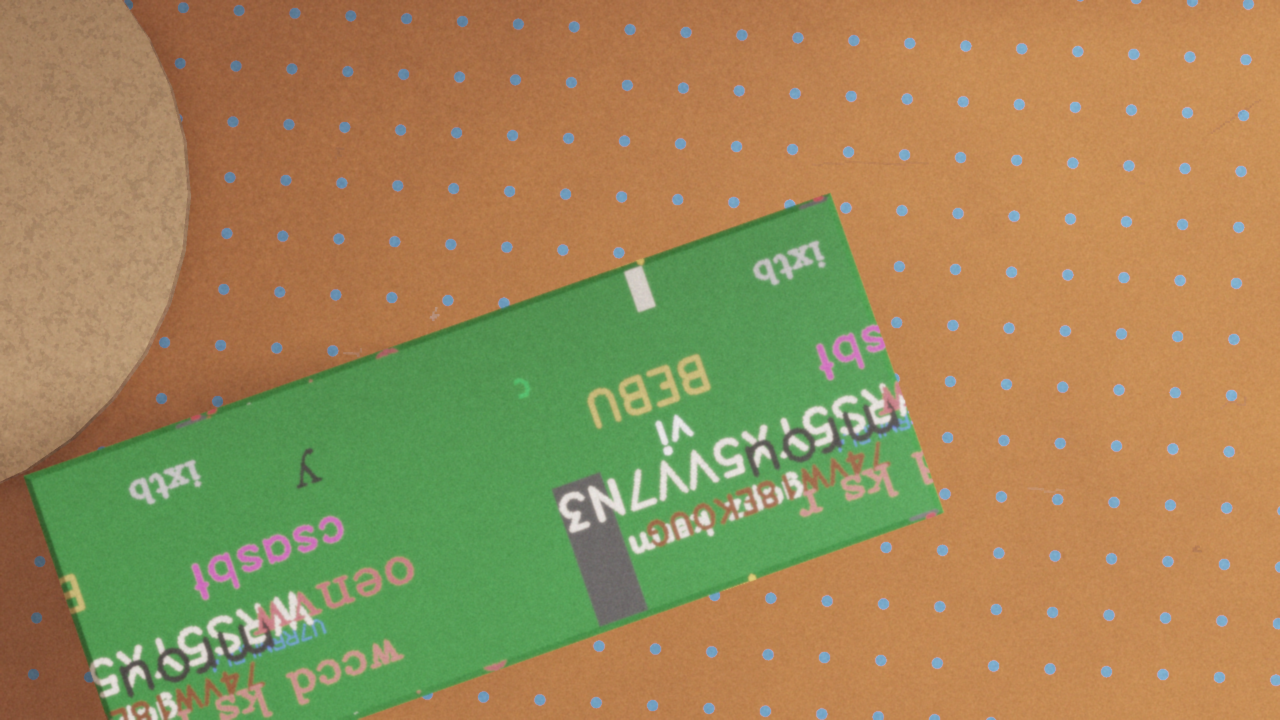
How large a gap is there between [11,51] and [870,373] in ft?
0.685

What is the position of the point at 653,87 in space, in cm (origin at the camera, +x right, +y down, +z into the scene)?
(0.2, -4.3, 55.1)

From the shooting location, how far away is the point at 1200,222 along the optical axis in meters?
0.549

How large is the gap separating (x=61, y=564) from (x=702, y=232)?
0.184 metres

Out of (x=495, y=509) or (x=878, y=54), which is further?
(x=878, y=54)

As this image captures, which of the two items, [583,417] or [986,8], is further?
[986,8]

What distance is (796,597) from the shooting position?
1.795ft

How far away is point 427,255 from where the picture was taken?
0.550 m

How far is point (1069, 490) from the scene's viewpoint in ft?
1.796

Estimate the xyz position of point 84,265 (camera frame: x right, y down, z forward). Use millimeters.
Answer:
(-87, -15, 546)

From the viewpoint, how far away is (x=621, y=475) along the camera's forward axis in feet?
1.269

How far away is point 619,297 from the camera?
388 mm

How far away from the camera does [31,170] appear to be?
54.6 centimetres

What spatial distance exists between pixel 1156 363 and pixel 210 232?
0.493 feet

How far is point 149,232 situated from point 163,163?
1.1 centimetres

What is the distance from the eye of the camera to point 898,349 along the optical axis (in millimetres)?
549
